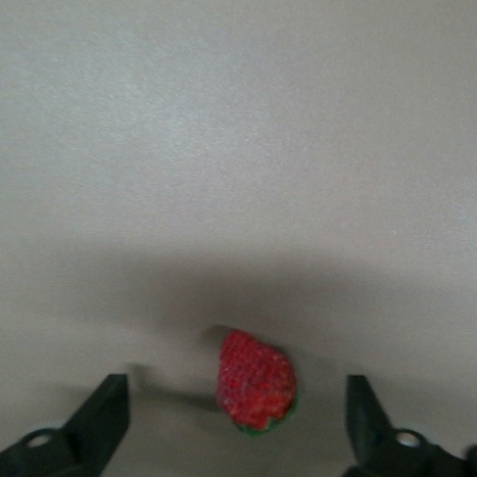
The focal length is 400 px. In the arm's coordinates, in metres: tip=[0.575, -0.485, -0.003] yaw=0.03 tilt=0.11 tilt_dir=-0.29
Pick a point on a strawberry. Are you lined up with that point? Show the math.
Strawberry: pixel (257, 385)
Going straight down, the gripper lands at: (237, 385)
Gap right in the picture ≈ 0.006 m
Gap up in the picture ≈ 0.013 m
Picture right, in the arm's axes = (cos(yaw), sin(yaw)) = (cos(0.03), sin(0.03)) = (1.000, 0.030)
Picture up, in the arm's axes = (-sin(yaw), cos(yaw)) = (-0.030, 1.000)
Move = gap right * picture right + gap up * picture up = 0.006 * (1.000, 0.030) + 0.013 * (-0.030, 1.000) = (0.006, 0.013) m
Target = tip + move = (0.575, -0.485) + (0.006, 0.013) = (0.581, -0.472) m
Distance to move = sqrt(0.006^2 + 0.013^2) = 0.014 m
Lined up (within 0.02 m)? 0.014 < 0.02, so yes
